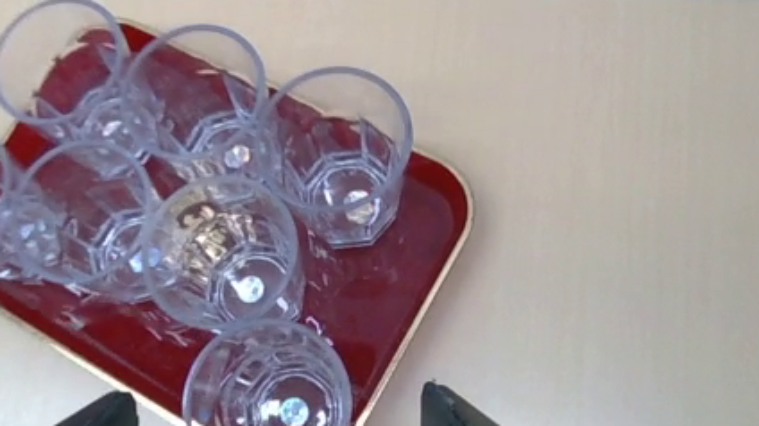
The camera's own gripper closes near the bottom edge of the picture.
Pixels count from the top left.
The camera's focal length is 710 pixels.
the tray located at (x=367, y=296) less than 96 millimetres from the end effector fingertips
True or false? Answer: False.
